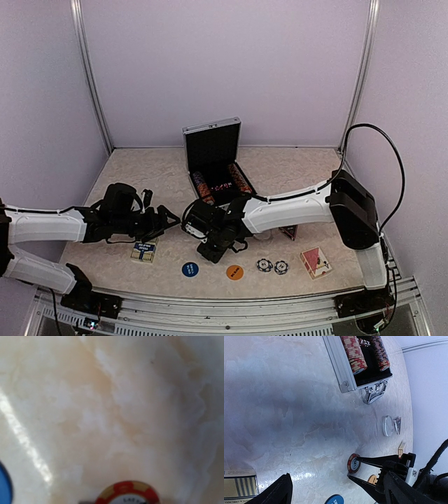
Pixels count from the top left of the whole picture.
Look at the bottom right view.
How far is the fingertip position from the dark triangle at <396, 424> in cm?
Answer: 37.4 cm
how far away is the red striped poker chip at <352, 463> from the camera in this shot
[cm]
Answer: 22.4 cm
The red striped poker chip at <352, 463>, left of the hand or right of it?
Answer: right
